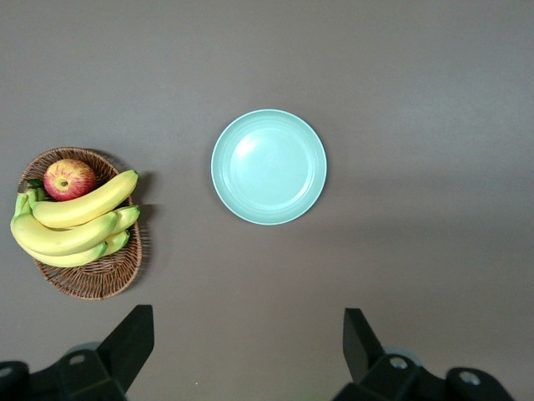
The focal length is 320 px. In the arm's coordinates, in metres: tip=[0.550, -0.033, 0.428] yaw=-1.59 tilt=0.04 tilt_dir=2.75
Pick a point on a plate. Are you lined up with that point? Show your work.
Plate: at (268, 158)
Going straight down, the gripper lands at: (267, 209)
Offset right in the picture: about 0.002 m
Offset up in the picture: about 0.090 m
Picture right, in the arm's axes = (cos(yaw), sin(yaw)) = (cos(-1.59), sin(-1.59)) = (-0.019, -1.000)
Picture up, in the arm's axes = (-sin(yaw), cos(yaw)) = (1.000, -0.019)
Move = offset right * picture right + offset up * picture up = 0.002 * (-0.019, -1.000) + 0.090 * (1.000, -0.019) = (0.090, -0.004) m
Goal = tip + move = (0.550, -0.033) + (0.090, -0.004) = (0.640, -0.037) m
Length of the move = sqrt(0.090^2 + (-0.004)^2) = 0.090 m
Lined up (within 0.02 m)? 0.090 >= 0.02, so no
